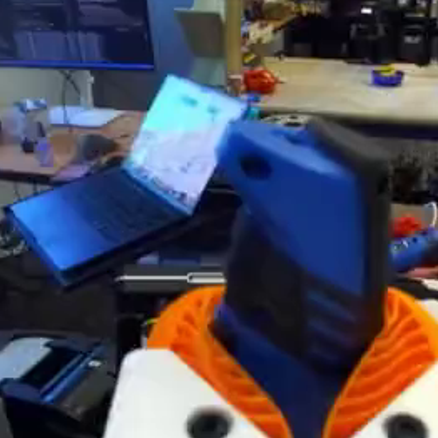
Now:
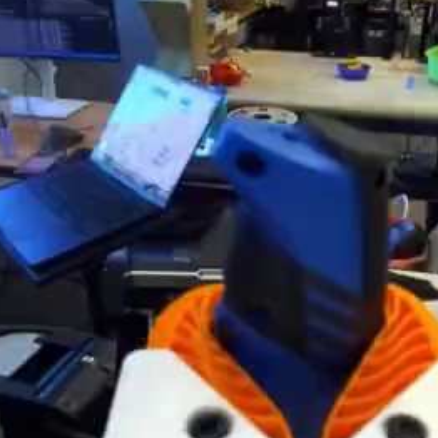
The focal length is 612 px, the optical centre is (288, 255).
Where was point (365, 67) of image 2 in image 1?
[399, 74]
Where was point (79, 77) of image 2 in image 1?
[116, 87]
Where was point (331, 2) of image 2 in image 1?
[366, 9]
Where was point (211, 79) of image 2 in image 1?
[244, 87]
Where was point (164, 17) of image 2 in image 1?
[199, 27]
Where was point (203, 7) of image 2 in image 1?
[238, 16]
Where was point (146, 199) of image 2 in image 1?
[172, 206]
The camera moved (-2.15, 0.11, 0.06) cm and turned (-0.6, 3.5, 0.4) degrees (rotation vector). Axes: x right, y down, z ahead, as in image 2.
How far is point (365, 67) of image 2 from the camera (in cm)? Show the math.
Same point in image 1: (399, 74)
Lens distortion: small
Corrected for the turn = (399, 74) rotated by (0.6, -3.5, -0.4) degrees = (360, 68)
Disparity in x = 360 − 365 = -5 px, too small to triangulate
Estimated depth ≈ 288.6 cm
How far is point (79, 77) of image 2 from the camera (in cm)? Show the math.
Same point in image 1: (116, 87)
Lens distortion: small
Corrected for the turn = (116, 87) rotated by (0.6, -3.5, -0.4) degrees = (73, 78)
Disparity in x = 73 − 79 = -6 px, too small to triangulate
Estimated depth ≈ 238.1 cm
